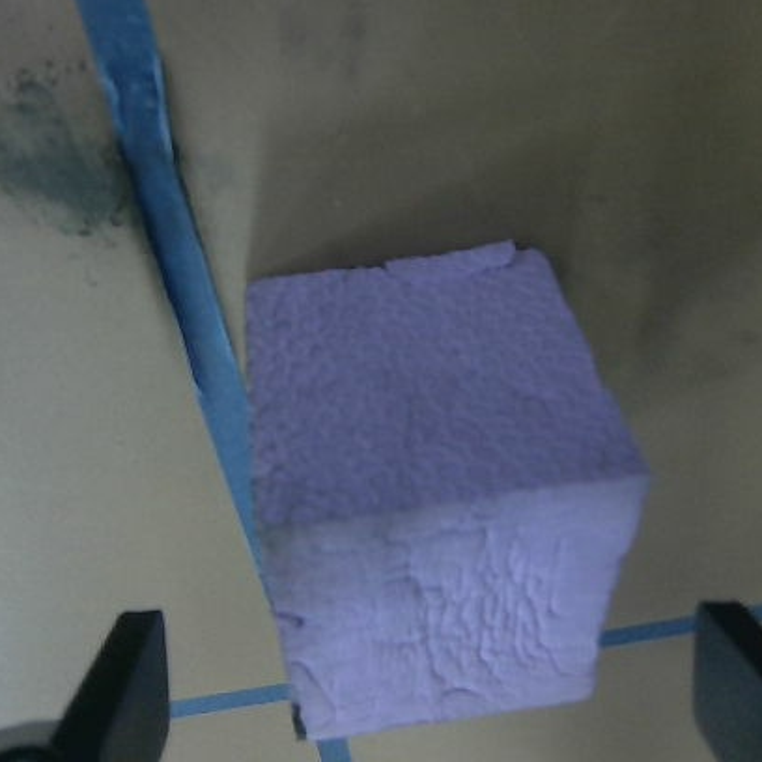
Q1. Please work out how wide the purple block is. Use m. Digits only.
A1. 0.055

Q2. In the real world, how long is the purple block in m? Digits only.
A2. 0.082

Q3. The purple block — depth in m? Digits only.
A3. 0.124

